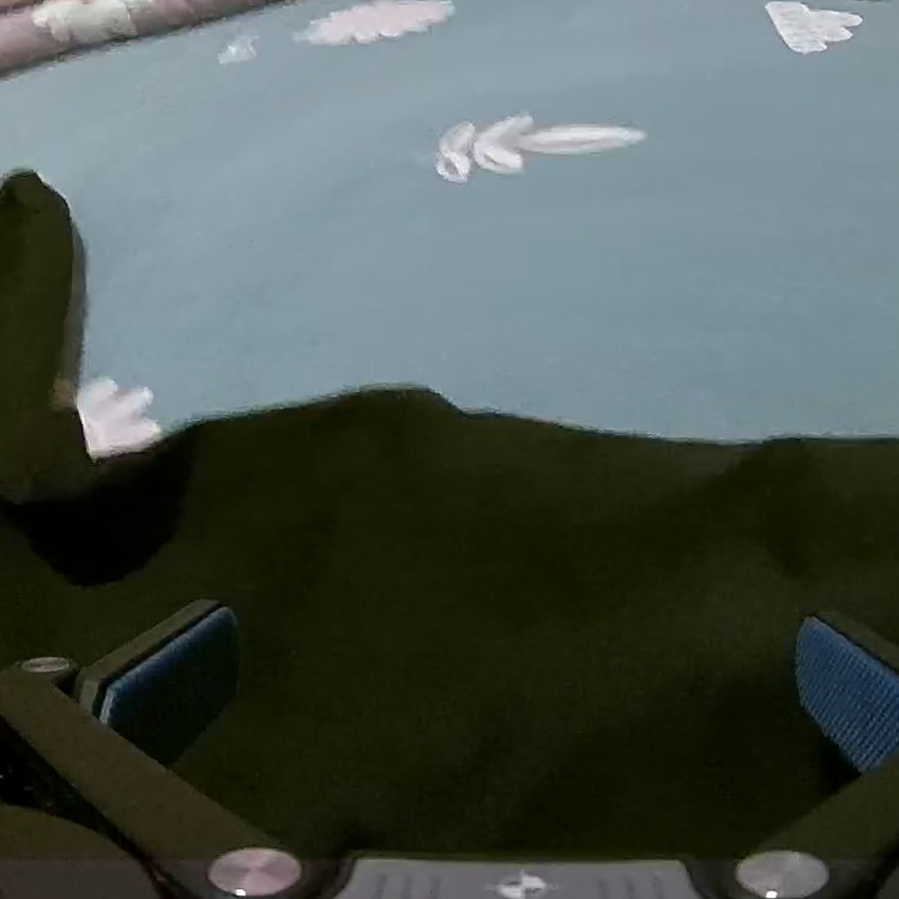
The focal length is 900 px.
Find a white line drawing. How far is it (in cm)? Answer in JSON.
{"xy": [494, 149], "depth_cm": 46.7}
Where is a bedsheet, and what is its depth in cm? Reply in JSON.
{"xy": [707, 198], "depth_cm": 38.7}
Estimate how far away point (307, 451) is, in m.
0.259
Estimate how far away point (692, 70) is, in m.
0.527
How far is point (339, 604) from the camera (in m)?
0.223
